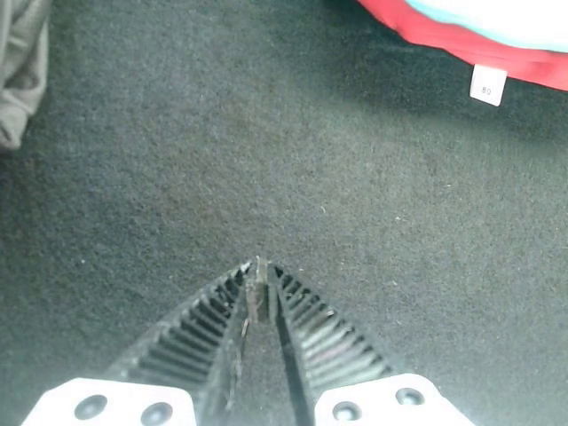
Of the small white tag @ 487,86 and the point at 413,341, the shallower in depth is the point at 413,341.
Going straight from the small white tag @ 487,86 to the point at 106,155 covers 16.1 centimeters.
In the depth comparison of the point at 106,155 and the point at 560,228, the closer one is the point at 106,155.
In camera coordinates, the point at 336,37 has a depth of 17.0 centimeters.
A straight line from the point at 413,341 to the point at 335,134 would be 8.6 centimeters long.
The point at 494,342 sits 16.1 centimeters from the camera.
In camera coordinates, the point at 294,201 has a depth of 15.4 centimeters.
